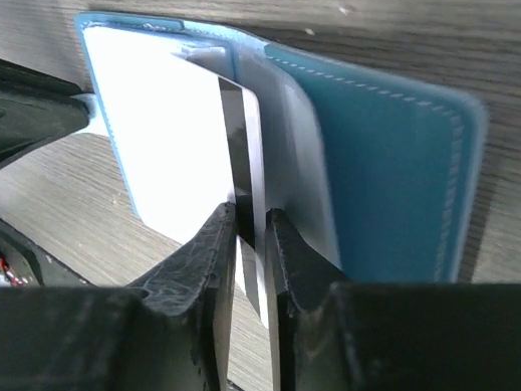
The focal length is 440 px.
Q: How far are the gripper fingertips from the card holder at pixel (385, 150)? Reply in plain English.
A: The gap is 0.057 m.
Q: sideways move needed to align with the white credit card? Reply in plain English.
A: Looks like 0.025 m to the left.
